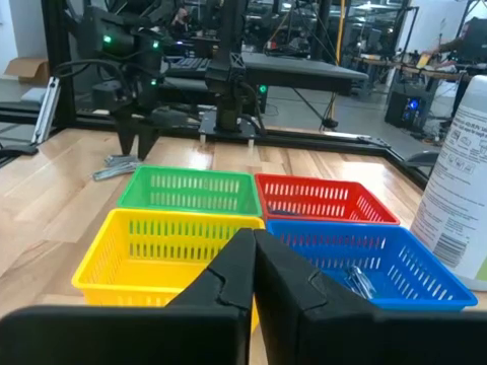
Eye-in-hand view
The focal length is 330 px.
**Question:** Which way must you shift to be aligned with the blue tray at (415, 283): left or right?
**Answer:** Right

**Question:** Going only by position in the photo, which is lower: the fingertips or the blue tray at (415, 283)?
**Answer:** The blue tray at (415, 283)

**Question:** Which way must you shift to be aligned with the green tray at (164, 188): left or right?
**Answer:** Left

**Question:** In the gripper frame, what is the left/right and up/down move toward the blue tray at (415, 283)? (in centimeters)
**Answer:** Right 17 centimeters, down 14 centimeters

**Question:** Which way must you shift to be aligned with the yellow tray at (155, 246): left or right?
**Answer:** Left

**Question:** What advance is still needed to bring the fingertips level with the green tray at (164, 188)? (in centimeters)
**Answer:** About 31 centimeters

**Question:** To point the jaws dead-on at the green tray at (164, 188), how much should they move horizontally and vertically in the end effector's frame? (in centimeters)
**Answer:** Left 9 centimeters, down 10 centimeters

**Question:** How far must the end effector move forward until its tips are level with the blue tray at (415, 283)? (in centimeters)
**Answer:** About 16 centimeters

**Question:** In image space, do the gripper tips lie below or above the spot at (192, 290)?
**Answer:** Above

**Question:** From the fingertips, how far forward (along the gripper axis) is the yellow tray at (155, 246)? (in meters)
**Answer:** About 0.20 meters

